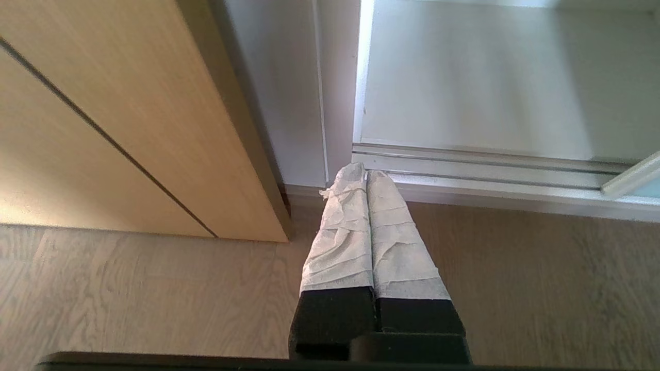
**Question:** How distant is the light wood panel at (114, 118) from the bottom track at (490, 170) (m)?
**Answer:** 0.708 m

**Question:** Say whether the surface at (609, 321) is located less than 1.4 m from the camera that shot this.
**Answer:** yes

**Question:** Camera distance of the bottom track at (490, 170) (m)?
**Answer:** 0.758 m

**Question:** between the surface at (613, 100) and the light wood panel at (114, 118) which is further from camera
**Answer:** the surface at (613, 100)

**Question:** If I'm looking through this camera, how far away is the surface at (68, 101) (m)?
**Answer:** 0.334 m

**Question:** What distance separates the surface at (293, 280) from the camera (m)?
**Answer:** 0.714 m

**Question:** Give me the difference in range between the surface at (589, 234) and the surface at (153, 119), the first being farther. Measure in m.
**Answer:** 0.422 m

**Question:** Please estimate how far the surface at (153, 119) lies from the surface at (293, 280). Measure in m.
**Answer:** 0.461 m

